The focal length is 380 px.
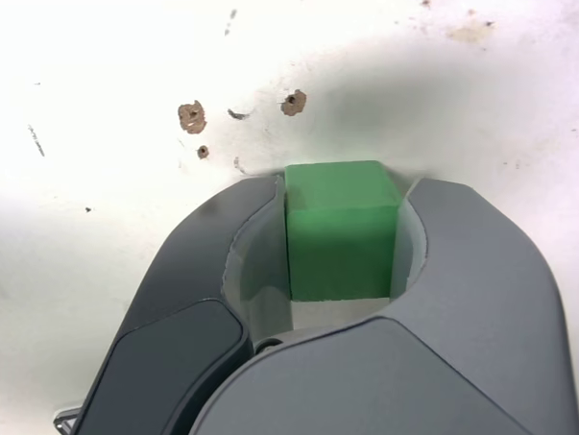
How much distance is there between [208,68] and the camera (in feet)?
0.44

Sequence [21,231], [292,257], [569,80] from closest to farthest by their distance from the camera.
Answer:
[292,257] → [569,80] → [21,231]

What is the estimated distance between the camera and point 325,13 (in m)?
0.13

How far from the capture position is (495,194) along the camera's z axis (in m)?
0.16

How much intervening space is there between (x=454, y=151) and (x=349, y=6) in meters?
0.07

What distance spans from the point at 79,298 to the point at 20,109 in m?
0.09

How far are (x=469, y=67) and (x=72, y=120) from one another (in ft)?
0.49

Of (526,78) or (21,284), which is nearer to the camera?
(526,78)

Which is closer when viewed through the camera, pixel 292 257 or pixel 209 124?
pixel 292 257

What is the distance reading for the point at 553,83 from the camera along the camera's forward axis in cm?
14.0

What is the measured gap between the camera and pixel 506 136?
149 millimetres

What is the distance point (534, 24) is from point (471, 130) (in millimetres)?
39

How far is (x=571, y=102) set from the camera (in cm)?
14.3

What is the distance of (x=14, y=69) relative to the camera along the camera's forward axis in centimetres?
13.2

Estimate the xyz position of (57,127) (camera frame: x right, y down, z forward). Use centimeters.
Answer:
(-9.0, -3.5, 14.2)

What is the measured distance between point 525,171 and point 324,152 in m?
0.09

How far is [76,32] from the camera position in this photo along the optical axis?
0.414 feet

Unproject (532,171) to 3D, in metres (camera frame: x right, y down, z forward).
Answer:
(0.102, -0.019, 0.157)

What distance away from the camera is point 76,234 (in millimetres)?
167

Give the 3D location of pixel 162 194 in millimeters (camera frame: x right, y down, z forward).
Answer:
(-54, -10, 158)

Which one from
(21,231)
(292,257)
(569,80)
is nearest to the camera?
(292,257)

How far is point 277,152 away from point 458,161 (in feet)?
0.24

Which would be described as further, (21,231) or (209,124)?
(21,231)
